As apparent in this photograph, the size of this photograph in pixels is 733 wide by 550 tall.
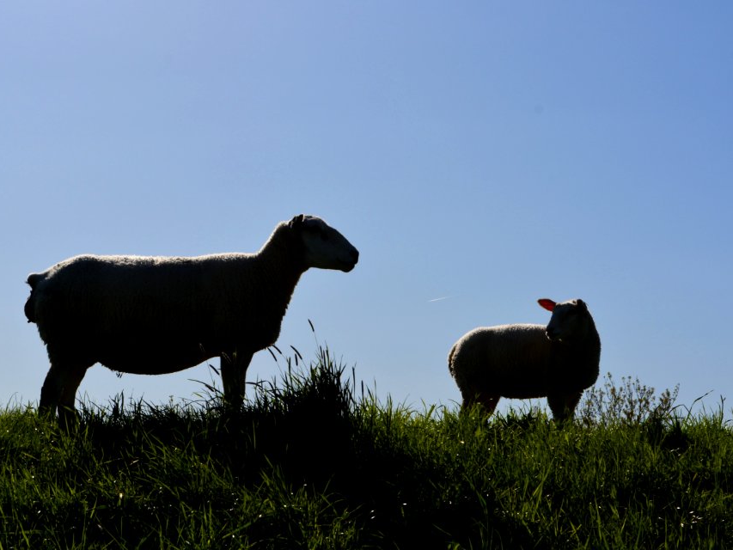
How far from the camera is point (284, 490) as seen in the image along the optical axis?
17.8ft

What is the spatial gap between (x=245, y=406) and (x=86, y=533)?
65.4 inches

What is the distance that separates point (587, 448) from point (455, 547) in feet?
7.06

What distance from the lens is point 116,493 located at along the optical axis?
5548mm

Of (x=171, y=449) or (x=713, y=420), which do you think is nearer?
(x=171, y=449)

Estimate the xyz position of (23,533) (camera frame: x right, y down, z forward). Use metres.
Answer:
(-2.06, 1.55, 4.95)

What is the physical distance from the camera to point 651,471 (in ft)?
20.6

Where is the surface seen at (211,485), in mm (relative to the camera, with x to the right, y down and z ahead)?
(-1021, 1393, 5476)

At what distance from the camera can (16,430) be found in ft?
22.9

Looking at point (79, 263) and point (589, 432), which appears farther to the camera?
point (79, 263)

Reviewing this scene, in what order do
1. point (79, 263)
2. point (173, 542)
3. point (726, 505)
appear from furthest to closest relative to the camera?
point (79, 263)
point (726, 505)
point (173, 542)

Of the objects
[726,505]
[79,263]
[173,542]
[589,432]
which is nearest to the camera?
[173,542]

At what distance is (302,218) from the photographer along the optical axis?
29.6ft

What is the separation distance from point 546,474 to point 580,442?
42.1 inches

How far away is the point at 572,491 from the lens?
5864mm

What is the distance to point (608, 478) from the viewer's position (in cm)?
614

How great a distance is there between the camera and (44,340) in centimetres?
870

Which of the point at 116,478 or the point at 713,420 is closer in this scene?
the point at 116,478

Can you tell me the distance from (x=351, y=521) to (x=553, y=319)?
20.8 ft

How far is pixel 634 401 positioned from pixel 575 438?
428 centimetres

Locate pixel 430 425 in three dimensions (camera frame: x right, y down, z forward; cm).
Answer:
(53, 125, 692)

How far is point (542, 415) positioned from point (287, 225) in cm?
346

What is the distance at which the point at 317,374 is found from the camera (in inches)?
252
